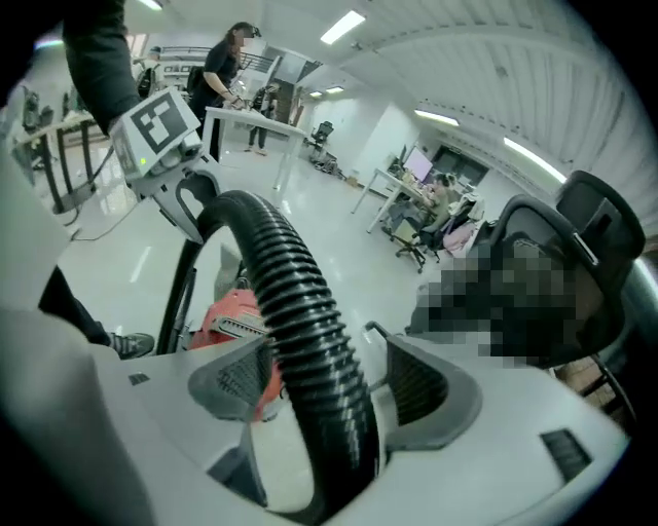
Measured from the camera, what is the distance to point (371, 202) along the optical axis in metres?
3.477

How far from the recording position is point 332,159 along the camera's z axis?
12.887ft

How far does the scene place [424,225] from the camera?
1.747 m

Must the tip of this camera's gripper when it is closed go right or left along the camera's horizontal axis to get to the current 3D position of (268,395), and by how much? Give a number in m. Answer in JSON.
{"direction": "left", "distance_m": 0.106}

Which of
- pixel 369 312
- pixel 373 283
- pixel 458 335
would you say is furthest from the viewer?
pixel 373 283

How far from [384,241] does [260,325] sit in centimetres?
207.8

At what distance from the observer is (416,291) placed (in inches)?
61.46

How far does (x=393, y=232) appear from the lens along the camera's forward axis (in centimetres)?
234.4

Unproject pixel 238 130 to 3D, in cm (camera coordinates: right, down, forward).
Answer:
(-215.8, -317.7, 282.0)

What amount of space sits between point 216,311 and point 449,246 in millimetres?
2161

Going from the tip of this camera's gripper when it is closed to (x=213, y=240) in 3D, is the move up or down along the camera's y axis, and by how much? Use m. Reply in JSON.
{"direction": "up", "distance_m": 0.187}

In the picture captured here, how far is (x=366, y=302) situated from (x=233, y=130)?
15.076 feet

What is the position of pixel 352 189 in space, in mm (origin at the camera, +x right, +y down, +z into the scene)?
(624, -1748, 3574)

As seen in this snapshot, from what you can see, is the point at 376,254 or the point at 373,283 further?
the point at 376,254

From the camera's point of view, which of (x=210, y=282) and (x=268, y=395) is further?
(x=210, y=282)

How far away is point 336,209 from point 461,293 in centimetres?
197.1

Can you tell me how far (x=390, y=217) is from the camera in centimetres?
230.4

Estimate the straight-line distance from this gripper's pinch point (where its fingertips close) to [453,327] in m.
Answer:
0.599

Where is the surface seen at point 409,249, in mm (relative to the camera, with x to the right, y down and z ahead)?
(1158, -165, 2013)

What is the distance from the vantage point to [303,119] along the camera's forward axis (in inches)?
175.93

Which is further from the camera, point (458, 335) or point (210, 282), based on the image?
point (210, 282)

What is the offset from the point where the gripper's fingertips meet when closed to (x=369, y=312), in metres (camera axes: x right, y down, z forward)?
(0.320, 0.325, 0.970)

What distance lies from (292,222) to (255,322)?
1276 mm

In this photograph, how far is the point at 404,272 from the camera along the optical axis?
1.743m

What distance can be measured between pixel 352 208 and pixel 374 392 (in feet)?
8.149

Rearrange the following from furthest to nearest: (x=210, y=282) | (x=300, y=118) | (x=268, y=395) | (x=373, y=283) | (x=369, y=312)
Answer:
(x=300, y=118) > (x=373, y=283) > (x=369, y=312) > (x=210, y=282) > (x=268, y=395)

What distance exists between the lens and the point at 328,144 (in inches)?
175.87
